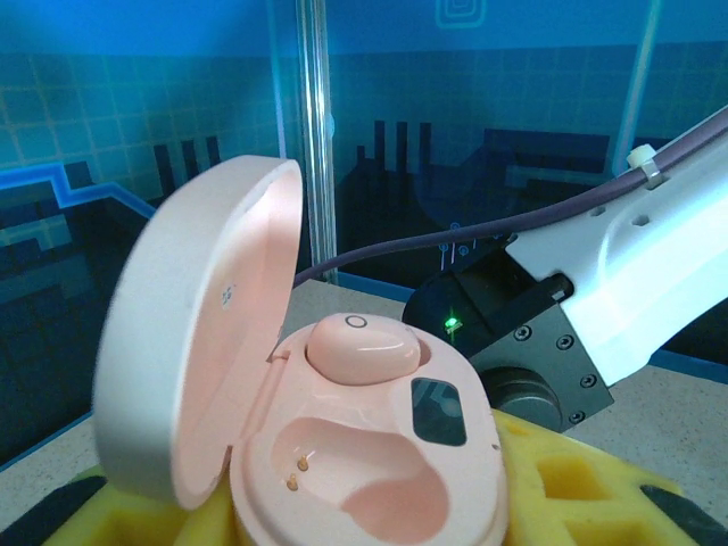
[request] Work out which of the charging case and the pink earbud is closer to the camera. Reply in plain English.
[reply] That's the charging case.
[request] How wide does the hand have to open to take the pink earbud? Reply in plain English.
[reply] I'd put it at 2.0 cm.
